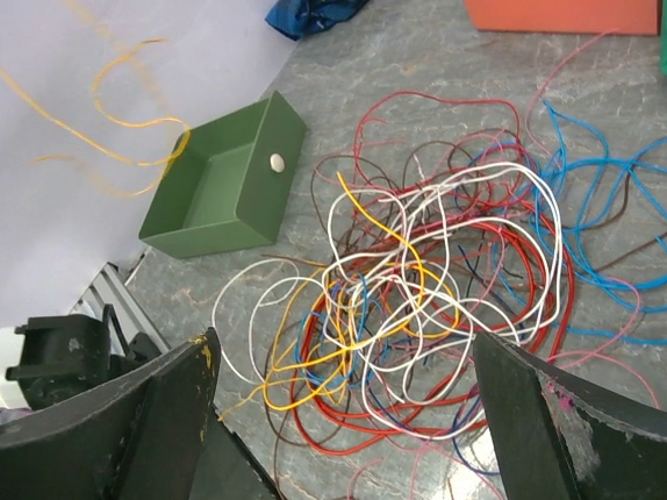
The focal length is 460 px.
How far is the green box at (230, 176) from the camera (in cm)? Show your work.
True size ~ 21.0 cm
Edge pixels: (200, 253), (262, 100)
Apparent size = sqrt((262 - 200)**2 + (253 - 100)**2) = 165 px
Distance from the camera = focal length * true size / apparent size = 460 * 21.0 / 165 = 58.5 cm
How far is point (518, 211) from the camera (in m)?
0.376
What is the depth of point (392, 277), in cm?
35.8
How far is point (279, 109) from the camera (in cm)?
55.0
